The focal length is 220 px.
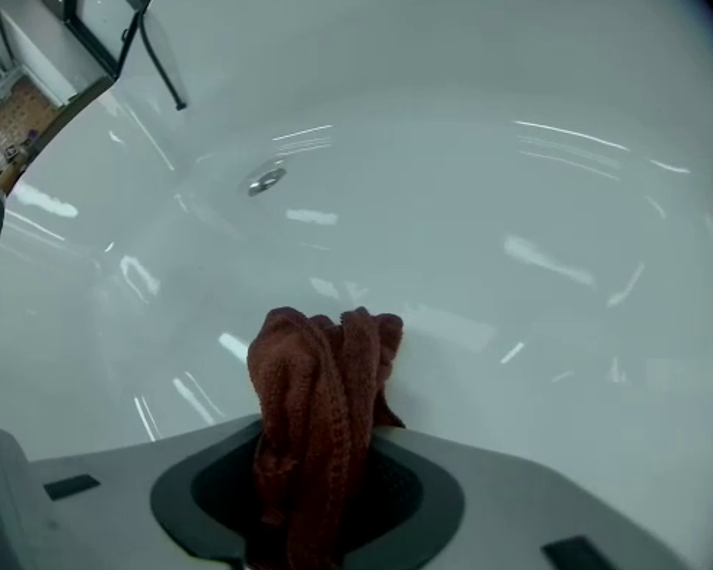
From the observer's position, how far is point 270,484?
0.059 metres

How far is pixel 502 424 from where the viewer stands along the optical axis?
4.00 inches

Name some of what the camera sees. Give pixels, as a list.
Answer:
- bathtub (508,156)

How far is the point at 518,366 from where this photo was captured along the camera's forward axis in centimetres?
11.3

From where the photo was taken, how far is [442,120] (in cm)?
21.8

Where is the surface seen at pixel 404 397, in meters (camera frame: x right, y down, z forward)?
(0.031, 0.067, 0.124)

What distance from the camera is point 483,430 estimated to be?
10.3 cm

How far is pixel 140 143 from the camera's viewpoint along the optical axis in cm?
40.6

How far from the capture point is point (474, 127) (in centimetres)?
20.1

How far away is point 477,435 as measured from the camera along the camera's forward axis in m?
0.103
